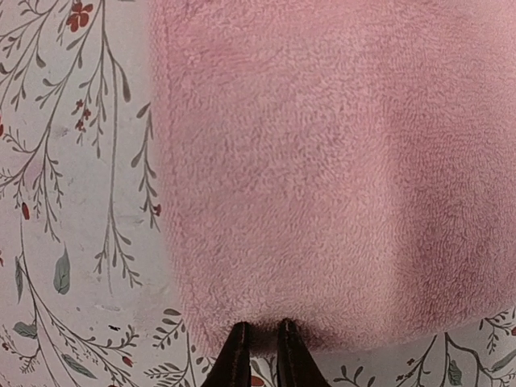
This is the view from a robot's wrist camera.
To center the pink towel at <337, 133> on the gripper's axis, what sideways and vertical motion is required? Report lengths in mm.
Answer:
23 mm to the right and 69 mm up should do it.
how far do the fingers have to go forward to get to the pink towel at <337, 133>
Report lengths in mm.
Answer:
About 18 mm, forward only.
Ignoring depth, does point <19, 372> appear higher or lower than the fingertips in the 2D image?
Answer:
In the 2D image, point <19, 372> appears lower than the fingertips.
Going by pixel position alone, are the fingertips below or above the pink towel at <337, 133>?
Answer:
The fingertips appear below the pink towel at <337, 133> in the frame.
